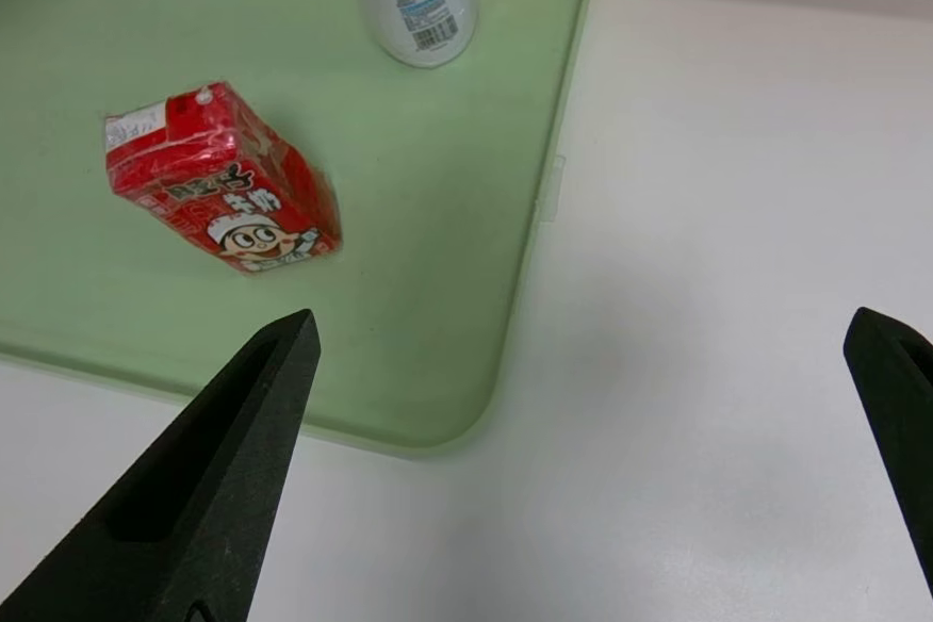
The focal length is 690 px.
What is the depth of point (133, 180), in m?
0.228
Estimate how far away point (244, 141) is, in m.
0.232
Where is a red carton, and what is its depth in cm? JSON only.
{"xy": [203, 166], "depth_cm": 22.8}
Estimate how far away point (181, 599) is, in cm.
7.2
